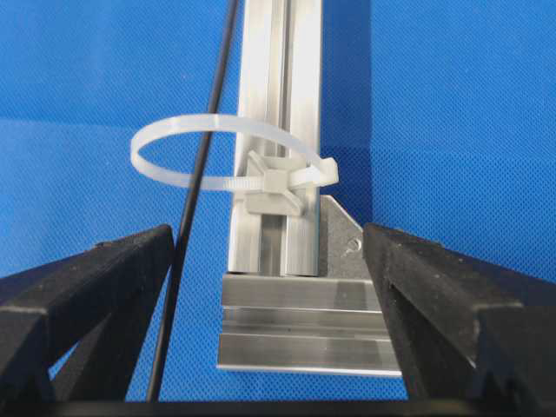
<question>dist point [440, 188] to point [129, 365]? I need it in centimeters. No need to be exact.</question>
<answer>~14 cm</answer>
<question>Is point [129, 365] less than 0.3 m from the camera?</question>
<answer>yes</answer>
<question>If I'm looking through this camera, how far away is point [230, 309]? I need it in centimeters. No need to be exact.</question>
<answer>The camera is 18 cm from point [230, 309].</answer>
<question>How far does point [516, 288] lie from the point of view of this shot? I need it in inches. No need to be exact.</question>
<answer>It's roughly 4 in from the lens.</answer>
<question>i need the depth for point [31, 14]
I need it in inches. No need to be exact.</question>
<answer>10 in.</answer>
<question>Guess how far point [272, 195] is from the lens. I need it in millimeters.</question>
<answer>182 mm, roughly.</answer>
